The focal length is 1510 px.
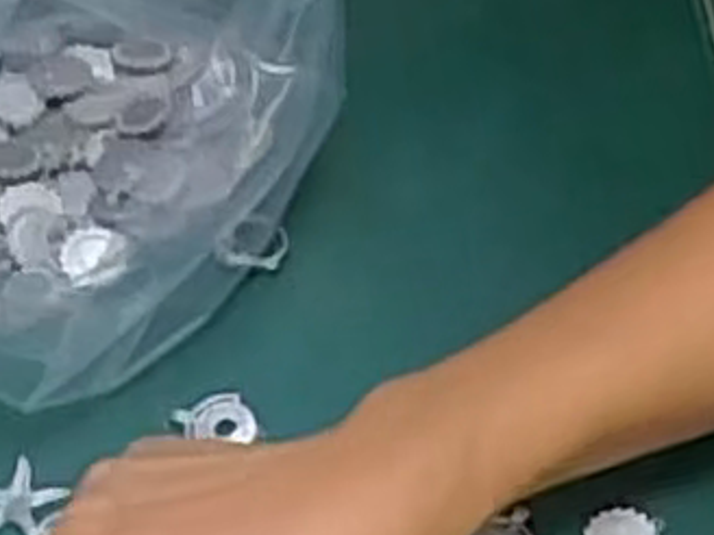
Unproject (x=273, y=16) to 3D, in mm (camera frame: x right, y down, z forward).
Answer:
(-24, -73, 445)

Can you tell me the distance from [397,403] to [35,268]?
0.564 feet

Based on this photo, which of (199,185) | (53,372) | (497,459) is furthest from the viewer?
(199,185)

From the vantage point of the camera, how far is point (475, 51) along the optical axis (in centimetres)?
56.6

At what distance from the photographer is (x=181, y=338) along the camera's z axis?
48.0cm

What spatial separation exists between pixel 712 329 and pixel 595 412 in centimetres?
4.0

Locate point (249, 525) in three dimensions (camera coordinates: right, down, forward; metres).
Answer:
(-0.025, 0.061, 0.358)

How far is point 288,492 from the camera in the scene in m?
0.36

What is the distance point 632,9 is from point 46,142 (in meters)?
0.23

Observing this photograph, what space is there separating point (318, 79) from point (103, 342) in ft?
0.34

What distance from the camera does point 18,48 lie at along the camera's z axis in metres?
0.55

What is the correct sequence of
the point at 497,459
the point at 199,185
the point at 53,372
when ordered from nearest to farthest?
the point at 497,459 → the point at 53,372 → the point at 199,185

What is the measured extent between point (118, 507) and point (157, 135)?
193mm

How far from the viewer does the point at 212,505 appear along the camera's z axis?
1.195 ft

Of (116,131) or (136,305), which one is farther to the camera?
(116,131)

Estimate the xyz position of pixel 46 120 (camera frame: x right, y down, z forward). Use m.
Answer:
(-0.107, -0.051, 0.535)

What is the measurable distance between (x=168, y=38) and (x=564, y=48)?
0.497ft

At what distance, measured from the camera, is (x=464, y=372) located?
0.39 metres

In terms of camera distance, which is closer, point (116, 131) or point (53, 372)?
point (53, 372)

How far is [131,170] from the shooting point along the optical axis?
0.52m

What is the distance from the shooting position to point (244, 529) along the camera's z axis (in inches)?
14.08

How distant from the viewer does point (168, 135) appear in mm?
529

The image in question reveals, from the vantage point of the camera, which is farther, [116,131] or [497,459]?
[116,131]
